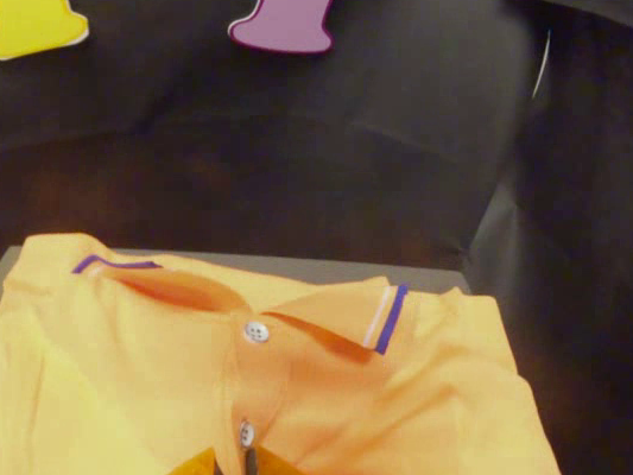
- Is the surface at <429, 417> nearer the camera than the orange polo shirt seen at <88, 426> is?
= no
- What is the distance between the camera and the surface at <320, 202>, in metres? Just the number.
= 0.605
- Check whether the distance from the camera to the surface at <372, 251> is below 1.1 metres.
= yes
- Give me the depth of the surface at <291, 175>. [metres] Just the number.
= 0.578
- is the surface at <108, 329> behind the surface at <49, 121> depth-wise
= no
